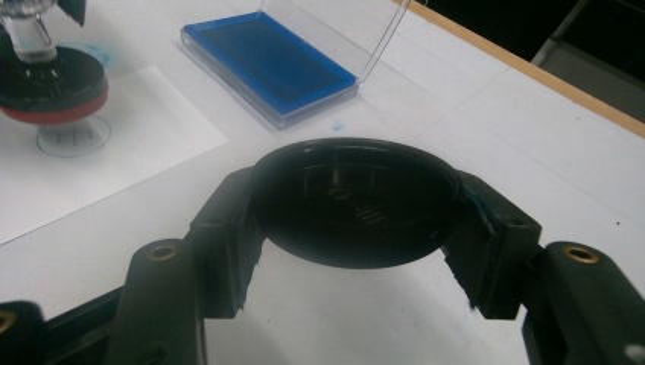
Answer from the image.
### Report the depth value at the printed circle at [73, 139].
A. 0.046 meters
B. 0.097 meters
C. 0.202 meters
C

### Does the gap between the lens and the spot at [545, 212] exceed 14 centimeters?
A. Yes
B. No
A

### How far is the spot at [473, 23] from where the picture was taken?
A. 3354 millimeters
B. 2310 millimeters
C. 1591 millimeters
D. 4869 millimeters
C

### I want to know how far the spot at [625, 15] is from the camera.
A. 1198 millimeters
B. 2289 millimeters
A

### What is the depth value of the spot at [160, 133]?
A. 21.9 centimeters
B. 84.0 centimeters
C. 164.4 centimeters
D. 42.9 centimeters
A

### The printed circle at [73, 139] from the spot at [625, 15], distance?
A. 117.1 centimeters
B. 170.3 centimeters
B

